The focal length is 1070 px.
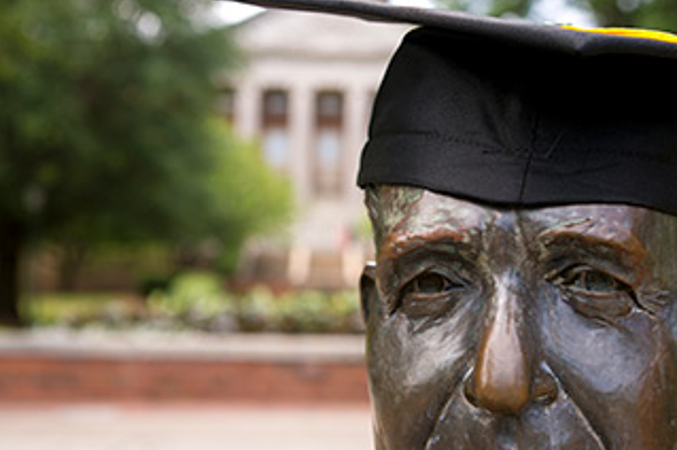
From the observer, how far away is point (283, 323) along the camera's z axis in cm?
1237

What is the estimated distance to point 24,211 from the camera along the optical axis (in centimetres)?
2265

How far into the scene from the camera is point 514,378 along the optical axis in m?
1.16

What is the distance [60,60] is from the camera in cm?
2110

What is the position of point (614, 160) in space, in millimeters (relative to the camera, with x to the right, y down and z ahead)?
(330, -77, 1283)

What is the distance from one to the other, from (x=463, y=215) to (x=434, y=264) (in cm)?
7

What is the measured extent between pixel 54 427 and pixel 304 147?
1794cm

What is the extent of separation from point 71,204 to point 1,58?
10.5m

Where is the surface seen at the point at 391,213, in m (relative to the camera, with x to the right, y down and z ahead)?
(0.07, -0.01, 1.35)

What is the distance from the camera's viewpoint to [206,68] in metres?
23.3

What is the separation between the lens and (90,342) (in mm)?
10699

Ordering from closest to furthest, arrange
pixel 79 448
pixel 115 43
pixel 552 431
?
pixel 552 431, pixel 79 448, pixel 115 43

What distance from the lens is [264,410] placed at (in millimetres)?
10244

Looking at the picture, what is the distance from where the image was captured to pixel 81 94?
23.0 metres

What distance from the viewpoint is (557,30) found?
48.3 inches

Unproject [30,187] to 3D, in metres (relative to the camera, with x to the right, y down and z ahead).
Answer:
(-5.86, -0.69, 20.73)

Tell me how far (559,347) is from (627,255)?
0.45ft

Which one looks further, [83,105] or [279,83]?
[83,105]

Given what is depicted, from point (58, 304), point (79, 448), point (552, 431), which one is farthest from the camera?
point (58, 304)

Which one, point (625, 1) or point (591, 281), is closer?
point (591, 281)

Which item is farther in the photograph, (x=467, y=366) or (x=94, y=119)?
(x=94, y=119)

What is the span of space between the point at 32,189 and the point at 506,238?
65.5ft

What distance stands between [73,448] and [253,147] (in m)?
32.2
